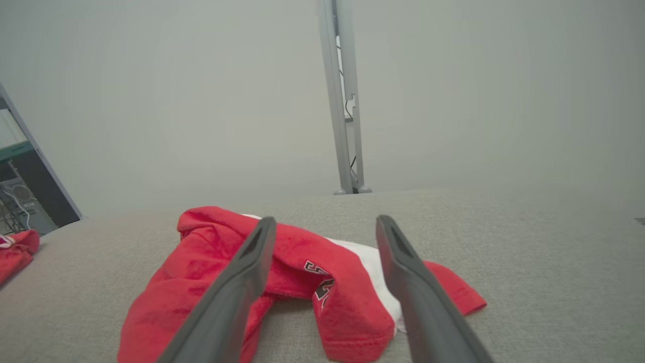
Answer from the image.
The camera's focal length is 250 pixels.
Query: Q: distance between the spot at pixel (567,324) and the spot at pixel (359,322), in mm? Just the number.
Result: 160
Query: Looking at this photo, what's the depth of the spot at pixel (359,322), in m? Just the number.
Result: 0.164
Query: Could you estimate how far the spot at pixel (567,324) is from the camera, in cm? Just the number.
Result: 17.5
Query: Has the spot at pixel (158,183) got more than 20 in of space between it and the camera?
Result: yes
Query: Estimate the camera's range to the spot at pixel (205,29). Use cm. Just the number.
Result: 57.4
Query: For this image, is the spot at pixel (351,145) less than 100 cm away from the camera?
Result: yes
